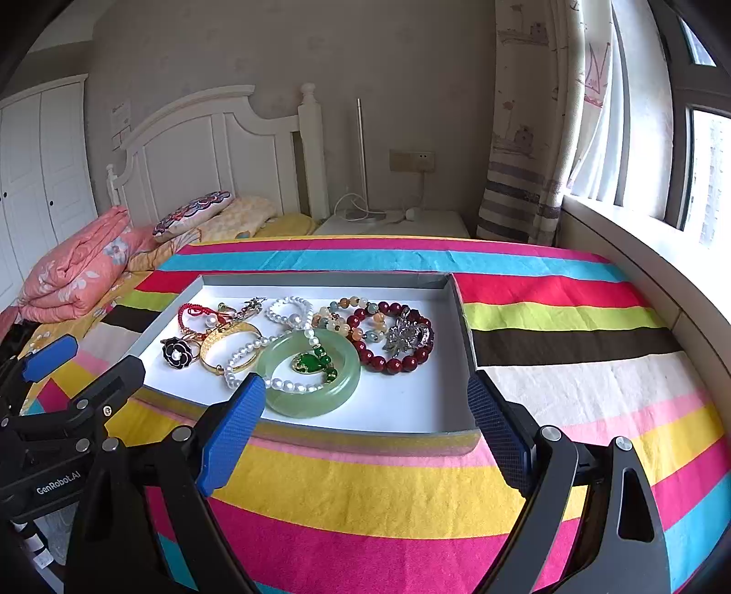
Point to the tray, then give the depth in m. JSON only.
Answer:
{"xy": [411, 402], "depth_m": 0.181}

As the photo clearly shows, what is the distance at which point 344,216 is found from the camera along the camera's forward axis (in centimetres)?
104.8

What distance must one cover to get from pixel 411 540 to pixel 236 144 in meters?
1.34

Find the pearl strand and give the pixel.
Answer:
[249, 352]

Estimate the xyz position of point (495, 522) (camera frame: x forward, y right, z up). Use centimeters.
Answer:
(10.6, 6.9, -11.9)

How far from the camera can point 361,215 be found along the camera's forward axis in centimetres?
102.2

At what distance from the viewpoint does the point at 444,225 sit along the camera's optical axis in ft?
3.01

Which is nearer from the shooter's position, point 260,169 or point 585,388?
point 585,388

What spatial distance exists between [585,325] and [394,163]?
968 mm

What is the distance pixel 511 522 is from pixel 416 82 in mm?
1179

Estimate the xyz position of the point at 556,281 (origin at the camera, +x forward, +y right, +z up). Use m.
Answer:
(0.299, 0.240, 0.026)

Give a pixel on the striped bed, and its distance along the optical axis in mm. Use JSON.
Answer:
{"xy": [389, 494], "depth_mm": 130}

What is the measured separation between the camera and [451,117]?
2.830ft

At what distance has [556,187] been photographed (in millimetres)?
452

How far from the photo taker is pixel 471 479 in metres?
0.13

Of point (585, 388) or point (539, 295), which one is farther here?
point (539, 295)

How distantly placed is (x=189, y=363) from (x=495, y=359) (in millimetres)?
263

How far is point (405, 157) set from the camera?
98.4 cm

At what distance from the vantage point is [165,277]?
39.0 centimetres

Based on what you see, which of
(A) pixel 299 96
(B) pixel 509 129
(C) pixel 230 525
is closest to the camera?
(C) pixel 230 525
